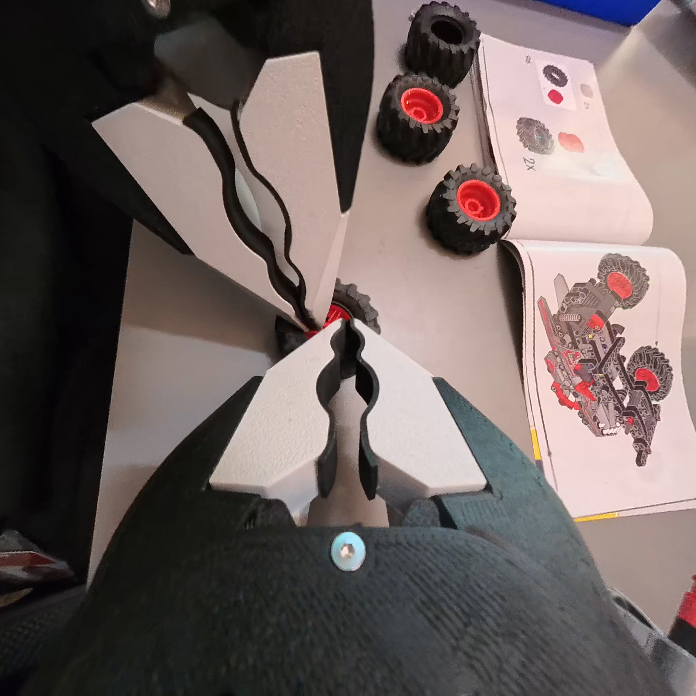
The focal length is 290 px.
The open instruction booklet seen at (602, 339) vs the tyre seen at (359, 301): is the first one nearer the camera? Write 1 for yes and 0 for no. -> 0
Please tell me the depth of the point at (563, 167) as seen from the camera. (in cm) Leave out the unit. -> 23.3
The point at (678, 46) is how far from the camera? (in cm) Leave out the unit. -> 31.0
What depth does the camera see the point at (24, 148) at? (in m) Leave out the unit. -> 0.194
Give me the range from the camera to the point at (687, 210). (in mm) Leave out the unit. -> 256
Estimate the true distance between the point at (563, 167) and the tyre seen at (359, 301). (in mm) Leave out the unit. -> 218
